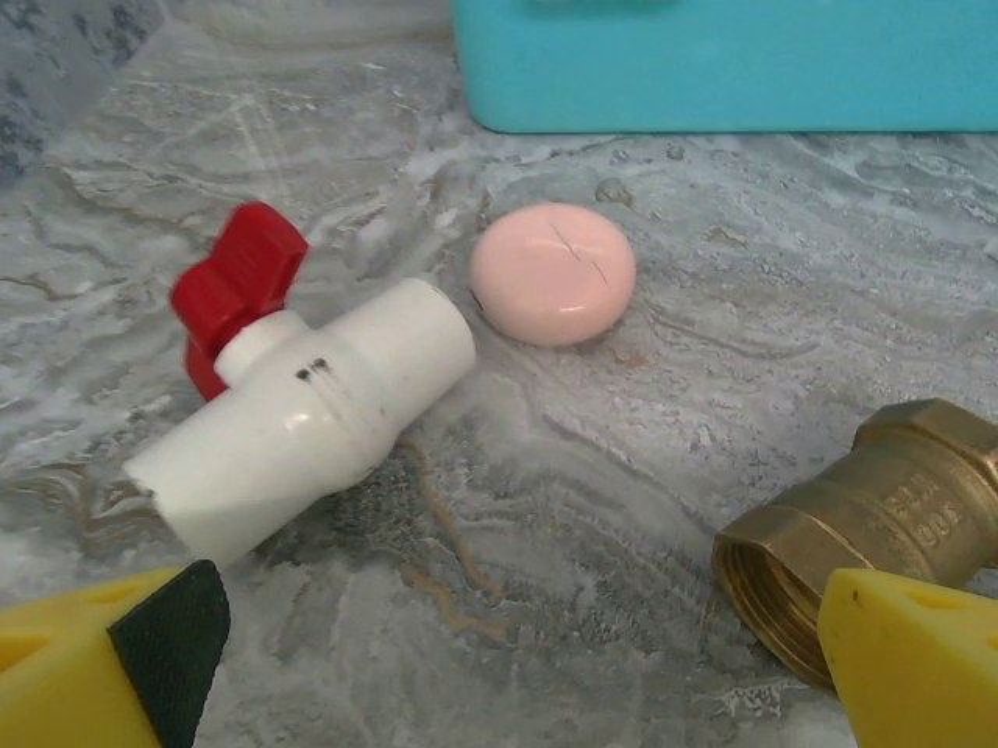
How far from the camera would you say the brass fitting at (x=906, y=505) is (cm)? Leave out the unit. 11.5
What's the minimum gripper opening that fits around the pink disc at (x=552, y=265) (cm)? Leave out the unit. 4.8
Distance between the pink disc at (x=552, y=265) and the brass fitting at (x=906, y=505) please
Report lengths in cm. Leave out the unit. 10.3
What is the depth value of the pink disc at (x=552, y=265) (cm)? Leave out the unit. 17.5
